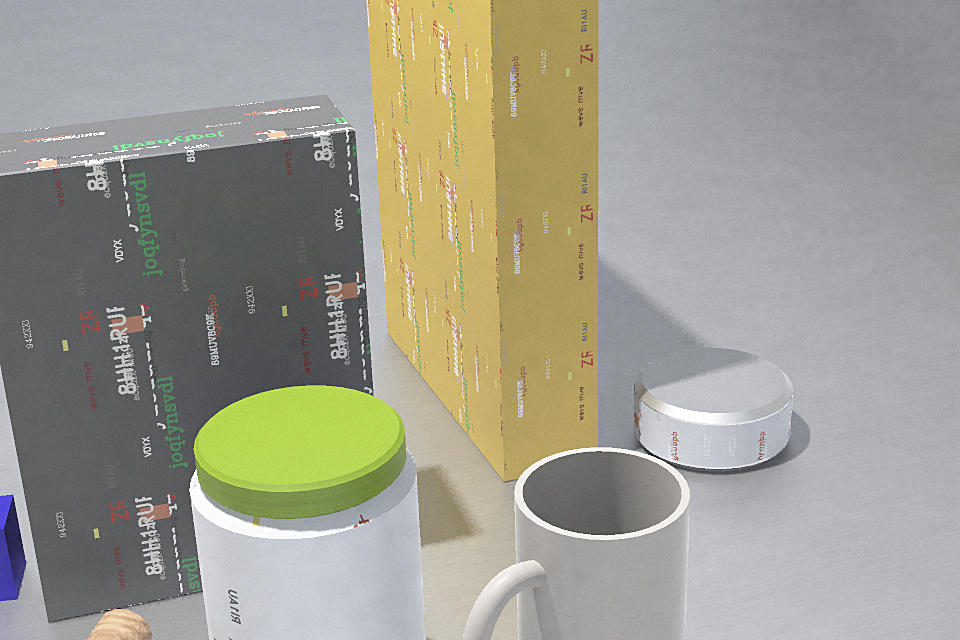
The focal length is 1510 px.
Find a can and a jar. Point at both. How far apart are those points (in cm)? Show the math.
Can: pixel (712, 409), depth ≈ 78.5 cm
Jar: pixel (308, 519), depth ≈ 55.8 cm
Gap across the image ≈ 18.6 cm
Depth gap = 78.5 − 55.8 = 22.7 cm
Straight-line distance = √(gap across the image² + depth gap²) = √(18.6² + 22.7²) = 29.3 cm
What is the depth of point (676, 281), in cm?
102.2
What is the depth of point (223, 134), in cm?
64.3
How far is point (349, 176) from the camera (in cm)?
65.2
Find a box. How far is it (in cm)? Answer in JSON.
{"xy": [165, 318], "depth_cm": 65.2}
